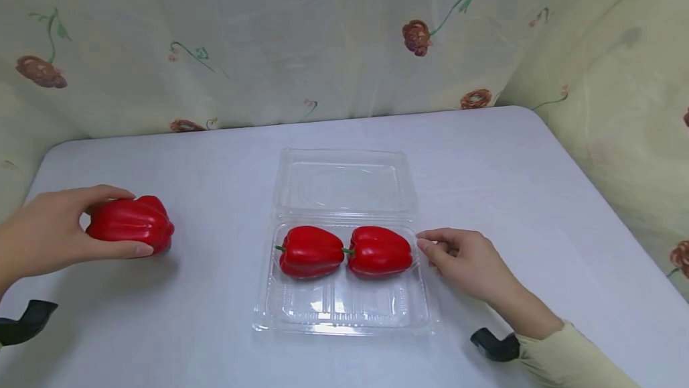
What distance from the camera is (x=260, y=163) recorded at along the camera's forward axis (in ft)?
2.060

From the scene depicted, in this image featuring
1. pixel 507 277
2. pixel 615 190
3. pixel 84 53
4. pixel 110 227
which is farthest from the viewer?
pixel 615 190

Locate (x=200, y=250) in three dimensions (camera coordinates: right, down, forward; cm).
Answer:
(-22.5, 9.8, 52.0)

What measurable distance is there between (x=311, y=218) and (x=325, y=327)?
0.179 meters

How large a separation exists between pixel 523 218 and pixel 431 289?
0.202 meters

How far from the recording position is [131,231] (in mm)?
376

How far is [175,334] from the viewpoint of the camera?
44.2cm

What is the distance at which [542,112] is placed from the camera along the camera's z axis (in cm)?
76.8

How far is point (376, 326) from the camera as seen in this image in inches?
18.84

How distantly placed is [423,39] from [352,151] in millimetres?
241

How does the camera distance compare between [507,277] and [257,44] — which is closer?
[507,277]

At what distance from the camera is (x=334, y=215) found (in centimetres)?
56.0

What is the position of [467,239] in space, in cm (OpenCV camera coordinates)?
(15.2, 6.3, 44.9)

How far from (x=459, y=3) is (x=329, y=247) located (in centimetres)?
43.9

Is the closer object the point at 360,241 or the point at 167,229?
the point at 167,229

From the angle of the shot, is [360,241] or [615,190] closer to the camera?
[360,241]

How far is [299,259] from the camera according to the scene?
47.1cm

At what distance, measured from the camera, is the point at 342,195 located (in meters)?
0.596

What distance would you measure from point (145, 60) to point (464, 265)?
56.4cm

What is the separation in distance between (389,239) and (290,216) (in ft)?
0.537

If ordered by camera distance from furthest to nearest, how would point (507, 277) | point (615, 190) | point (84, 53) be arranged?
1. point (615, 190)
2. point (84, 53)
3. point (507, 277)

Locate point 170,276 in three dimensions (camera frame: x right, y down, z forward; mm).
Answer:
(-256, 134, 490)

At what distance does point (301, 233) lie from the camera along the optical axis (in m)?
0.479
